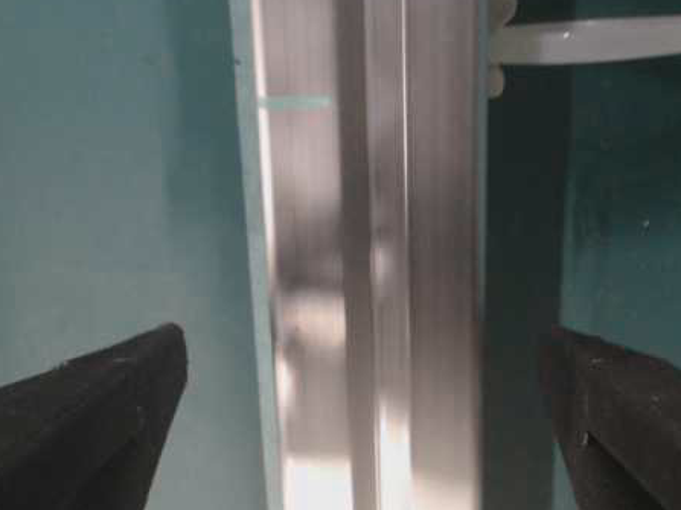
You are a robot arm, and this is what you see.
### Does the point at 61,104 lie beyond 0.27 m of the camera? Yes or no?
no

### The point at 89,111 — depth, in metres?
0.18 m

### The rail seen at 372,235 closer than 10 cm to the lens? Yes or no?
no

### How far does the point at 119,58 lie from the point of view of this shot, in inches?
7 in

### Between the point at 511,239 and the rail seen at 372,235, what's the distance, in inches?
2 in

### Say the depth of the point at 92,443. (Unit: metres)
0.12 m

